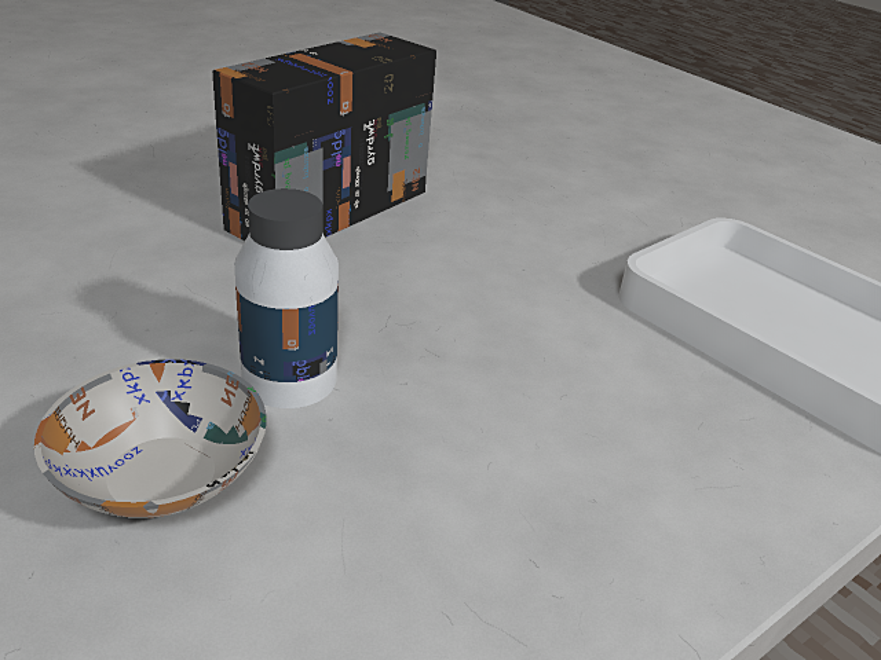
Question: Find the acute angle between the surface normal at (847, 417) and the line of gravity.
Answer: roughly 90 deg

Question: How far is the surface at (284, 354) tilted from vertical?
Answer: roughly 0 deg

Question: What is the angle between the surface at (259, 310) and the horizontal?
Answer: roughly 90 deg

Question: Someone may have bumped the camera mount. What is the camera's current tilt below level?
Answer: roughly 34 deg

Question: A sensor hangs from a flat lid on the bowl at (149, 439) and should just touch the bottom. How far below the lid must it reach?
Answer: roughly 25 millimeters

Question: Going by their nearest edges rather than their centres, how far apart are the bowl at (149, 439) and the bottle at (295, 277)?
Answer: roughly 18 millimeters

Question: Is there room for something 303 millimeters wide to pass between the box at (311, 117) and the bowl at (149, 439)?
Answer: no

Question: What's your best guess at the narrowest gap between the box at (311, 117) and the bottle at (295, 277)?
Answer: roughly 90 millimeters

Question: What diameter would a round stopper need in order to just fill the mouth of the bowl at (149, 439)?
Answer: roughly 78 millimeters

